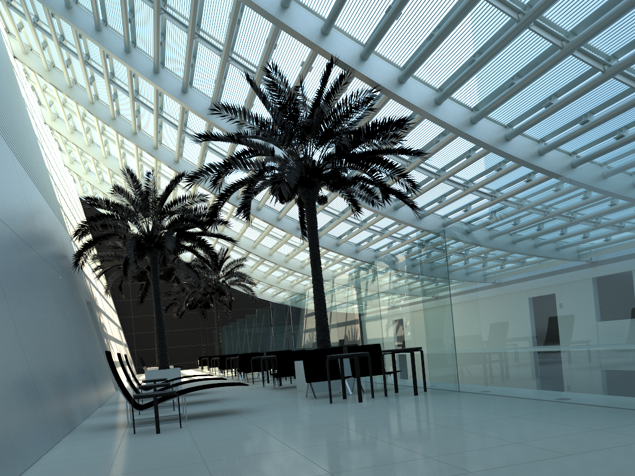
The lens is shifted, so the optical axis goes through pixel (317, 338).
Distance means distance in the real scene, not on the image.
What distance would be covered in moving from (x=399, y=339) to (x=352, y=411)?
3.54m

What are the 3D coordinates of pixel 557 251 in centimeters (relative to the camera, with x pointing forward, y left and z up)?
(642, -285, 103)

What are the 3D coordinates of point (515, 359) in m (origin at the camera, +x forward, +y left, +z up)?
(7.34, -2.68, -0.29)

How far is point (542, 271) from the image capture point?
6694mm

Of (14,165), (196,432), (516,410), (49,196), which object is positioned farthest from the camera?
(49,196)

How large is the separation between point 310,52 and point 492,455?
1096cm

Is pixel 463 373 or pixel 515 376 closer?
pixel 515 376

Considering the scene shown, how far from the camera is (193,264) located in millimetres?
22630

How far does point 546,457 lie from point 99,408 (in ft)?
33.8

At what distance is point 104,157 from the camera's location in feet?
89.2

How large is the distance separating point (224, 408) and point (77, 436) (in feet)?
8.75

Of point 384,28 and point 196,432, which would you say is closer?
point 196,432

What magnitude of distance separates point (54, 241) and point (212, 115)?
247 inches

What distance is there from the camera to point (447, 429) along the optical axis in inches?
212

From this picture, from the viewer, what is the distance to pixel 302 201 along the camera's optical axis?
1226cm

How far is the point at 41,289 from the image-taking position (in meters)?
9.53

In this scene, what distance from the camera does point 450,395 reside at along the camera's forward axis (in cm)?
840

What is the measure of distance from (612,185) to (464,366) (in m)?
3.67

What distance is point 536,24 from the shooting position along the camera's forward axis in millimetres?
9364

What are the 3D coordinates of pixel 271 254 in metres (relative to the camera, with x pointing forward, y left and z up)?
(29.29, 2.50, 4.56)

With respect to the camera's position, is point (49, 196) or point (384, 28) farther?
point (49, 196)

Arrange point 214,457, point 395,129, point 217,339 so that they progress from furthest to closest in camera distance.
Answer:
point 217,339 → point 395,129 → point 214,457

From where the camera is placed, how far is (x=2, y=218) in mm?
8085
